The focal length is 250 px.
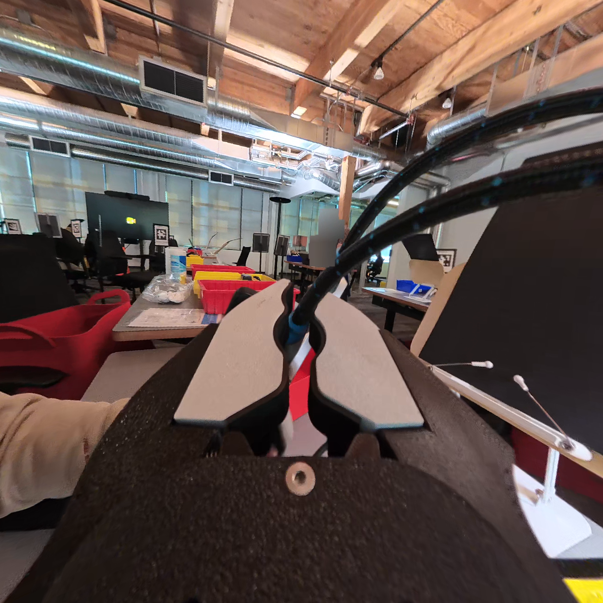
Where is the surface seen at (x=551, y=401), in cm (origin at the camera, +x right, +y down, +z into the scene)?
(32.4, 13.0, 32.8)

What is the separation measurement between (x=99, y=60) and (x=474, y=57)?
3941 millimetres

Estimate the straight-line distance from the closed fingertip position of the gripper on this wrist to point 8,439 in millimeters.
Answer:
400

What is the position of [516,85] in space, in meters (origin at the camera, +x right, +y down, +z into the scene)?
(2.124, -2.140, 2.503)

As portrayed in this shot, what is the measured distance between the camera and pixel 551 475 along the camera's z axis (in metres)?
0.363

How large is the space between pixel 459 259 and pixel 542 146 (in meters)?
1.872

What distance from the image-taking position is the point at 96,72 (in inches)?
105.65

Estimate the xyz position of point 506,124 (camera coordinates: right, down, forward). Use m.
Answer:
(0.059, -0.051, 0.073)

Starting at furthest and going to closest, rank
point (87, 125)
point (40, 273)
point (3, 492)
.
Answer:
point (87, 125), point (40, 273), point (3, 492)

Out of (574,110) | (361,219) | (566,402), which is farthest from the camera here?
(566,402)

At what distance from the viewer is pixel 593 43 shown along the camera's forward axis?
2.033 m

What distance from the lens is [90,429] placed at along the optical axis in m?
0.310

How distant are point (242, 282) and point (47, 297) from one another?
0.768 metres

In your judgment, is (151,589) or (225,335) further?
(225,335)

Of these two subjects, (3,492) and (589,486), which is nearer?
(3,492)

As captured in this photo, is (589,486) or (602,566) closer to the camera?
(602,566)

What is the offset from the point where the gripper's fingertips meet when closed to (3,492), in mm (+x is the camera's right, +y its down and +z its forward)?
(-324, 217, 132)

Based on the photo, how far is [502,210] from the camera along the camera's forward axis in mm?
485

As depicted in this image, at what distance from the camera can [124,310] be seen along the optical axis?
1028 millimetres

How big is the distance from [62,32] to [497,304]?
5.096 meters

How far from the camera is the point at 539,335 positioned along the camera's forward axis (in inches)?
14.41

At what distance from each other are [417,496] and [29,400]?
477mm

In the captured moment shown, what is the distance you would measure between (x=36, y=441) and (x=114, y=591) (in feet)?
1.314

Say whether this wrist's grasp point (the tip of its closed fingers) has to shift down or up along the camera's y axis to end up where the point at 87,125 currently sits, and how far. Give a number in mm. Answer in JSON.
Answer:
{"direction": "up", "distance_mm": 3048}

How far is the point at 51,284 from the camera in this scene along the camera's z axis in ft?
3.376

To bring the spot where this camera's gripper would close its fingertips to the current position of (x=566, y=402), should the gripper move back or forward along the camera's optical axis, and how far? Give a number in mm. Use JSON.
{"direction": "forward", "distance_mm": 173}

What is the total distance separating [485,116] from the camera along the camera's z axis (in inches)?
109.67
